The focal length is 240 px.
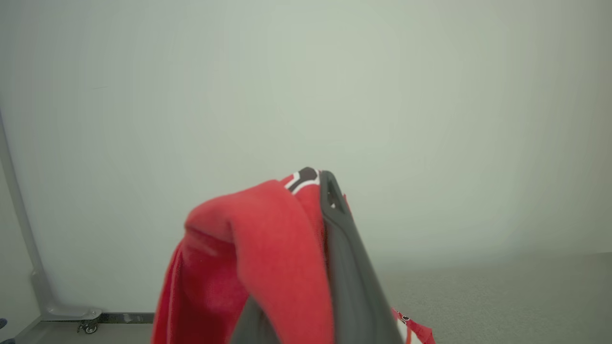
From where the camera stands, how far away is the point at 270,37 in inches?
26.84

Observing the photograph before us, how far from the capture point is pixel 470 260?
0.853m

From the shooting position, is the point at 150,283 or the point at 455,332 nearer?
the point at 455,332

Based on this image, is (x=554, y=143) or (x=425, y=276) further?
(x=554, y=143)

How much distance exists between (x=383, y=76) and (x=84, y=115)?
3.063 feet

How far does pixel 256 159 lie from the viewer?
30.24 inches

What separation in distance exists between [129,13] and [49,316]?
1.090 metres

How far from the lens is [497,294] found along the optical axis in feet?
1.602

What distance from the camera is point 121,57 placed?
680 mm

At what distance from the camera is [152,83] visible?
27.67 inches

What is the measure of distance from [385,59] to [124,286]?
120.1cm

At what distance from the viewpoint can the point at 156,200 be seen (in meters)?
0.791

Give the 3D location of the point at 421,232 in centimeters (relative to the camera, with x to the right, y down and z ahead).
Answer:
(41.8, 22.5, 84.5)

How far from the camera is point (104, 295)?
2.837ft

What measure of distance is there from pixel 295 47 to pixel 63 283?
118.5cm

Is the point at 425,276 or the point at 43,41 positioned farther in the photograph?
the point at 43,41

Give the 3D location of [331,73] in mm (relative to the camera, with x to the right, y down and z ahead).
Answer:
(79, -288, 708)

